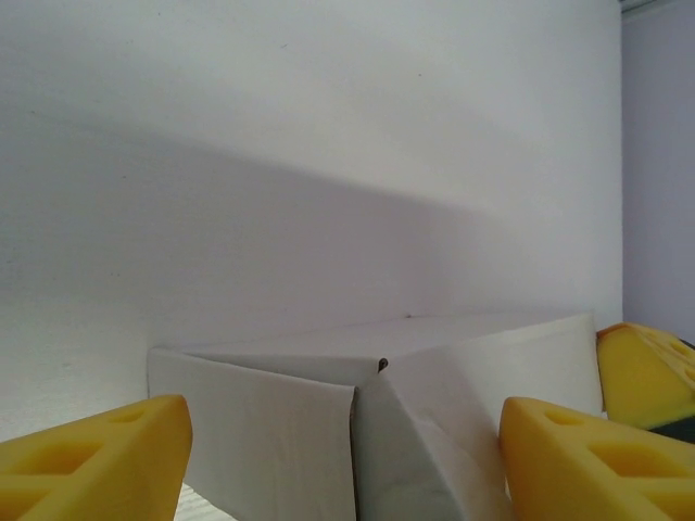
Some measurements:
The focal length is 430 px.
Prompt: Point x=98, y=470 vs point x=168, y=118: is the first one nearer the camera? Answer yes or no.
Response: yes

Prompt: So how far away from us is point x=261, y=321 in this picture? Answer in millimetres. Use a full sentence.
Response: The distance from the camera to point x=261, y=321 is 182 millimeters.

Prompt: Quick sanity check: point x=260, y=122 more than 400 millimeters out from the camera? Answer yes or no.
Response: no

